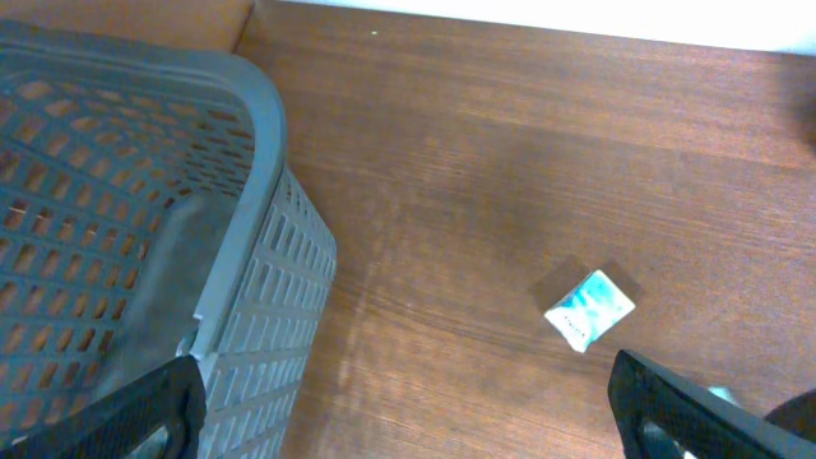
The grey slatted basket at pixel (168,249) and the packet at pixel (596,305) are 20.2 in apart.
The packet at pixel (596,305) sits 16.6 in from the camera.
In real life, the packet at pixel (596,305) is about 2.9 in long.
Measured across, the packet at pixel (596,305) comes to 1.9 in.
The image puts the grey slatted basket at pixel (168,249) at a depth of 20.8 in.
